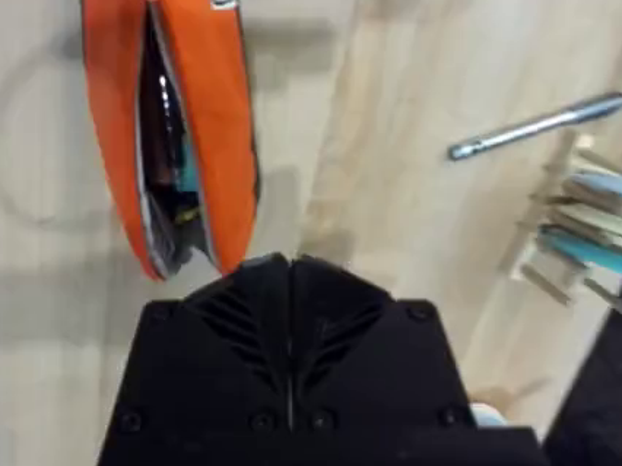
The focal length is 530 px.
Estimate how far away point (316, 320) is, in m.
0.161
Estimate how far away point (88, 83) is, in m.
0.292
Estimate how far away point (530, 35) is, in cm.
37.4
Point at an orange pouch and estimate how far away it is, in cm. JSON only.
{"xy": [161, 29], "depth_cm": 23.1}
